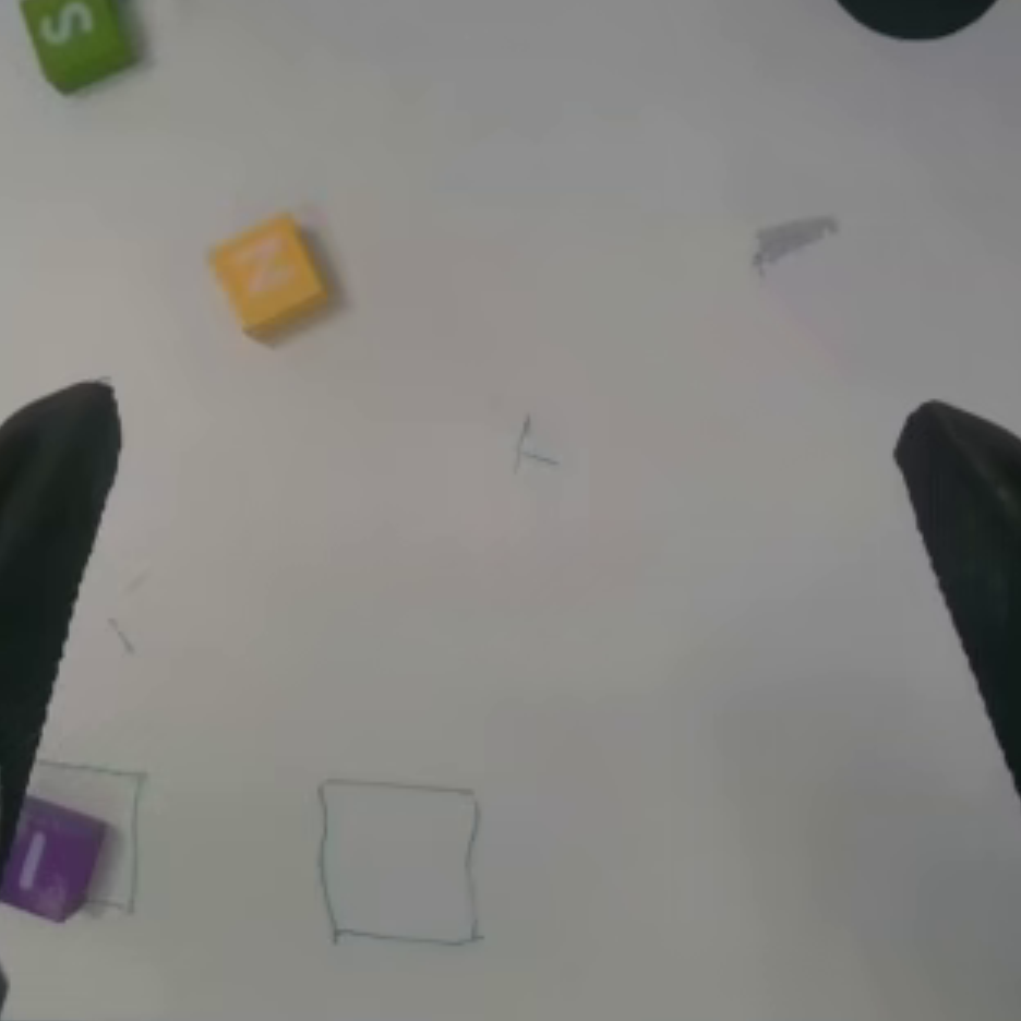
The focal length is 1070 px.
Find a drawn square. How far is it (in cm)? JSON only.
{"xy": [400, 826], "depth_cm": 33.4}
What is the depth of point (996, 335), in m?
0.33
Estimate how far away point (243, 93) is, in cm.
36.2
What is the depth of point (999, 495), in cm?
10.3
